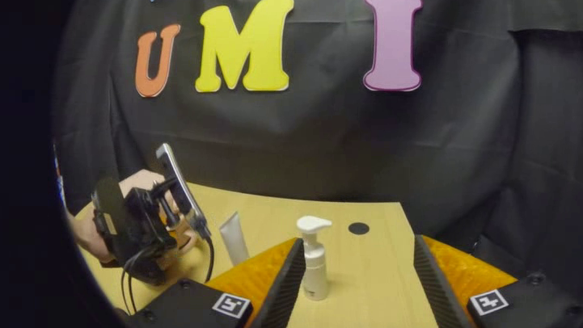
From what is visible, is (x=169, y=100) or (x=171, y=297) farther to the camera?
(x=169, y=100)

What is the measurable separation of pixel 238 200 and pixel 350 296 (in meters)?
0.513

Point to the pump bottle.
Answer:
(314, 259)

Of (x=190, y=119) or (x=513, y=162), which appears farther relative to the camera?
(x=190, y=119)

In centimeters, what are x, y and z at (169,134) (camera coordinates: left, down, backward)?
(45.8, -11.1, -90.2)

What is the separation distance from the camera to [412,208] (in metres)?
0.776

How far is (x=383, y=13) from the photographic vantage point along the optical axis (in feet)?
1.905

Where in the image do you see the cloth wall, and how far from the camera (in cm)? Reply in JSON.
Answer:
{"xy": [359, 138], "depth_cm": 73.1}

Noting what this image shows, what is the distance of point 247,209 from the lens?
0.795m

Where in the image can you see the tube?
[234,237]

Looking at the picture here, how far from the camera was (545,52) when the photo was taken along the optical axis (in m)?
0.427

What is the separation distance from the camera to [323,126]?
740mm

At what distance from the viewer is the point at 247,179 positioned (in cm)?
87.5

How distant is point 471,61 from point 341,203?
62.3 centimetres

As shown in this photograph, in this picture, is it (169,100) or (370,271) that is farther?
(169,100)

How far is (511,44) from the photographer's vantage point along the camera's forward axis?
20.44 inches

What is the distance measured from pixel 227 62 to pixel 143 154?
1.842ft

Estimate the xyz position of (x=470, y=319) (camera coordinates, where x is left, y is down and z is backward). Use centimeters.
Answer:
(-5.4, 6.3, -5.9)

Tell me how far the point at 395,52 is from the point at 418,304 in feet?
2.259

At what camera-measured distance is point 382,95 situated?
0.673 m
